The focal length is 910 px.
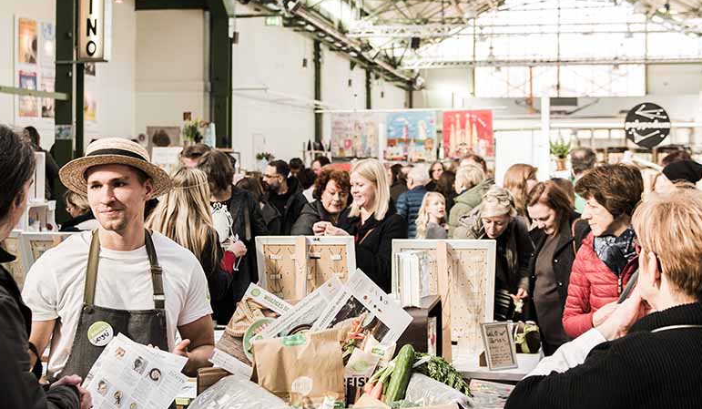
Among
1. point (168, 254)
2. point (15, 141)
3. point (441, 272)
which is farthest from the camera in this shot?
point (441, 272)

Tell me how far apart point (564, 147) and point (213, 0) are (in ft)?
25.6

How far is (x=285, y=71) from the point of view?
2138cm

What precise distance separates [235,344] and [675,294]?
1.29 meters

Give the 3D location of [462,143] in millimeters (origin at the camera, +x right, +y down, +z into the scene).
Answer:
(1652, -900, 13487)

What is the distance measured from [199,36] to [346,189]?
1170 cm

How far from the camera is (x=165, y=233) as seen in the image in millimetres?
4028

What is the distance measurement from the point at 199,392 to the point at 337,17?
71.1 ft

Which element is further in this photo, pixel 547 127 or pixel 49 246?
pixel 547 127

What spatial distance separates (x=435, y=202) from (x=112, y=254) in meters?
4.15

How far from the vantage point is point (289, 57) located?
2174cm

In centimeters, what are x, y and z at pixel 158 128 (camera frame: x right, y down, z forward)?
(-360, -142, 1714)

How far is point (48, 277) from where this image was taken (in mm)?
2618

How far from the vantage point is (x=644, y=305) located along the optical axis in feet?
6.89

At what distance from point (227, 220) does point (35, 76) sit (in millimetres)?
9219

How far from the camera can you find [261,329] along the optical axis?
2600 mm

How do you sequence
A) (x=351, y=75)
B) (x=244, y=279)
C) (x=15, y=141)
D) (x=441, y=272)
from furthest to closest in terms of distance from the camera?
(x=351, y=75) > (x=244, y=279) > (x=441, y=272) > (x=15, y=141)

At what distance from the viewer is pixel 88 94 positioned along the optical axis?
1474 cm

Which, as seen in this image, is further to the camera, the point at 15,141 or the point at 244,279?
the point at 244,279

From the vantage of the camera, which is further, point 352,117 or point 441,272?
point 352,117

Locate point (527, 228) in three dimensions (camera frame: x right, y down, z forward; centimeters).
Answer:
(117, 16, 607)

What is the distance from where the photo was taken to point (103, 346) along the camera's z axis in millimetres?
2540

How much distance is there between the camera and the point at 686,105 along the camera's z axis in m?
30.3
